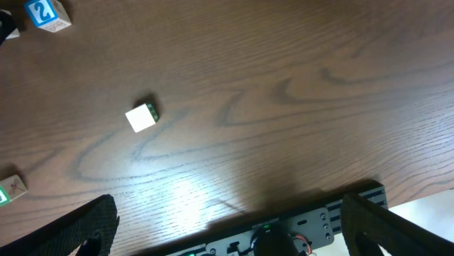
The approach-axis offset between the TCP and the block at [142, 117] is 0.212 metres.
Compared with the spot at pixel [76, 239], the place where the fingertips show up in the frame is higher.
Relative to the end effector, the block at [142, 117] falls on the left.
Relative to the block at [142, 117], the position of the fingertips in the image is lower.
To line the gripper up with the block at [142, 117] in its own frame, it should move 0.111 metres to the left and 0.045 metres down.
